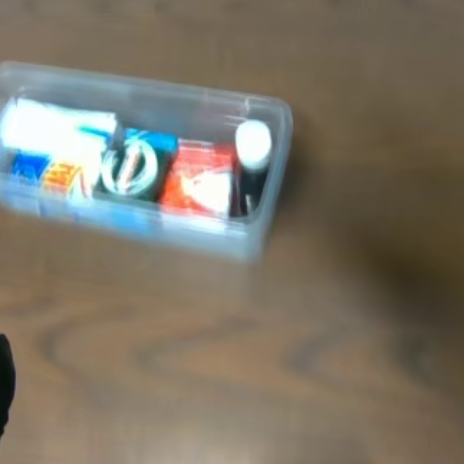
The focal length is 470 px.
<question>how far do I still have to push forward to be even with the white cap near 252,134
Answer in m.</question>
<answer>The fingertips would draw even with the white cap near 252,134 after a forward move of 0.306 meters.</answer>
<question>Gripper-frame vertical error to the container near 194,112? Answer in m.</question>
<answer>The TCP, moving up or down in gripper coordinates to center on the container near 194,112, needs to go 0.040 meters down.</answer>
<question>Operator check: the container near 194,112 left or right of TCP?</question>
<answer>To line up with the container near 194,112, the gripper must shift left.</answer>
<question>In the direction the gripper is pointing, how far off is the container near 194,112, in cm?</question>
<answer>The remaining forward travel before the fingers are even with the container near 194,112 is 39.3 centimeters.</answer>
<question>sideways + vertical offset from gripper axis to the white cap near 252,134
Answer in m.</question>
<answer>The in-plane displacement from the gripper axis to the white cap near 252,134 amounts to 0.006 meters to the right and 0.038 meters down.</answer>
